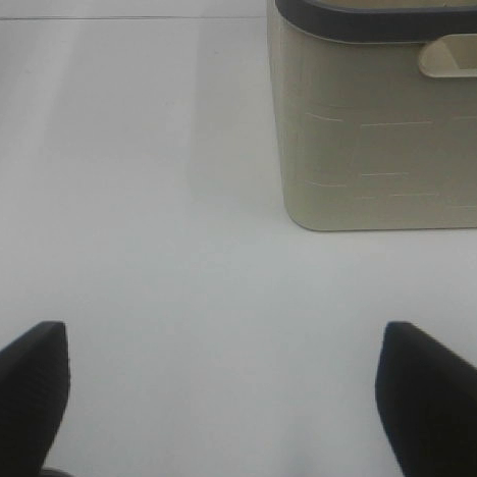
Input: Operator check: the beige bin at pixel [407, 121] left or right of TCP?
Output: Going by the photo, right.
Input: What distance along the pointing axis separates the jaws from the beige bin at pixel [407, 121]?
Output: Around 205 mm forward.
